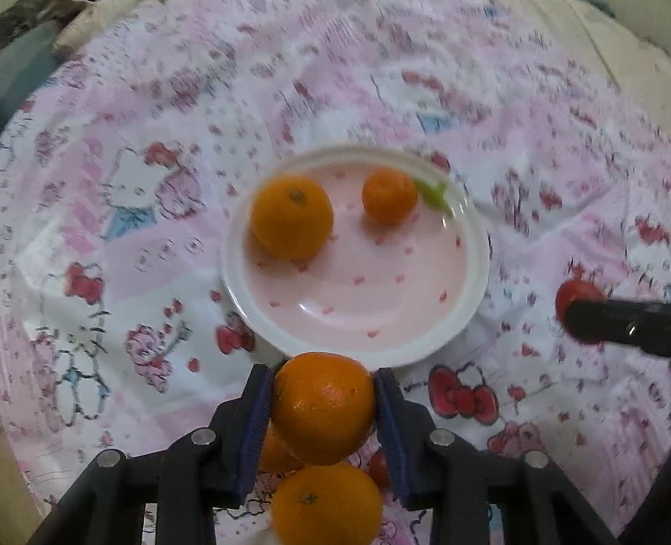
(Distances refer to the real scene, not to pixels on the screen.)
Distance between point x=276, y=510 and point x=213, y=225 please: 21.9 centimeters
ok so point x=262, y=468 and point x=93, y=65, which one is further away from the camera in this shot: point x=93, y=65
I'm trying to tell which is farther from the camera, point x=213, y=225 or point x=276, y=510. point x=213, y=225
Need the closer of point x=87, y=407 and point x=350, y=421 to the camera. point x=350, y=421
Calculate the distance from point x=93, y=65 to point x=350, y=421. 59.5 centimeters
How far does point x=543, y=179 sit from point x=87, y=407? 46.2 centimeters
